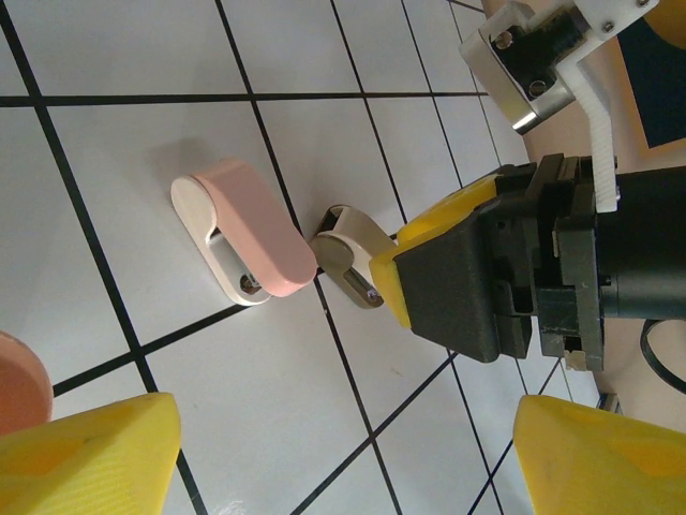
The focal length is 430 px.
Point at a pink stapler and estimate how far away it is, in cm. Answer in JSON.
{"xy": [258, 256], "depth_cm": 16.9}
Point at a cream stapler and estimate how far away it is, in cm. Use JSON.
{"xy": [348, 238], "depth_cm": 22.5}
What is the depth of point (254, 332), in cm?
20.1
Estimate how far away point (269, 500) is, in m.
0.191
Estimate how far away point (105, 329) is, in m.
0.157
